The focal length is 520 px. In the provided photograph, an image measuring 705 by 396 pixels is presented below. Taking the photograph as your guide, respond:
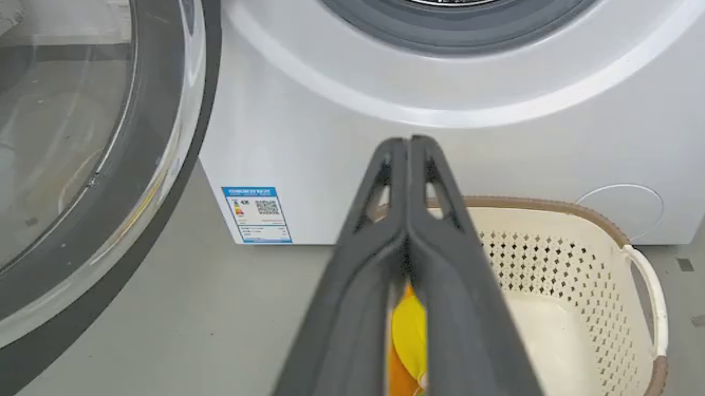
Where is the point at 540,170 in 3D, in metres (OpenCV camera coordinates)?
(0.210, -0.029, 0.564)

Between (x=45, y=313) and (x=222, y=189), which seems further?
(x=222, y=189)

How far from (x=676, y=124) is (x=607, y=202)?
131 millimetres

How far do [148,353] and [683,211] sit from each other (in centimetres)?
67.3

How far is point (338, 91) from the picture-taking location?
1.762 ft

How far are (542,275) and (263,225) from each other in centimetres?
35.7

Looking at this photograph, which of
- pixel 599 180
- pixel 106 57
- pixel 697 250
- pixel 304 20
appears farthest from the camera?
pixel 697 250

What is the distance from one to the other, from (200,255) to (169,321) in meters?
0.103

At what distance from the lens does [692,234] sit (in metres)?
0.616

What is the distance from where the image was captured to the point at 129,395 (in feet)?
2.153

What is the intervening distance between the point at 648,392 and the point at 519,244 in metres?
0.224

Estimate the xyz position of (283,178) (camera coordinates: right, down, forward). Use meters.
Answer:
(-0.082, -0.023, 0.632)

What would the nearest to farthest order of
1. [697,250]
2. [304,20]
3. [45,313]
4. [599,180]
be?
[45,313] → [304,20] → [599,180] → [697,250]

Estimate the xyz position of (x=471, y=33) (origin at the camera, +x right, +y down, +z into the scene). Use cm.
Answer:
(11.3, -15.9, 47.7)

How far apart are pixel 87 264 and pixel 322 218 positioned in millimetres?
374

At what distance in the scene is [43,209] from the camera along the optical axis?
0.376m

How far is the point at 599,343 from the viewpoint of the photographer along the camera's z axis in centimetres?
55.9

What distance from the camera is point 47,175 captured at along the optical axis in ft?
1.229

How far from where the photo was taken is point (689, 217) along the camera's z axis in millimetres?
593

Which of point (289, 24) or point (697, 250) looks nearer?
point (289, 24)

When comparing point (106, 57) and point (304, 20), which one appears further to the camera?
point (304, 20)

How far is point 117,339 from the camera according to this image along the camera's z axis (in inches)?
28.06

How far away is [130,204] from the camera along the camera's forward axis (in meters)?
0.342
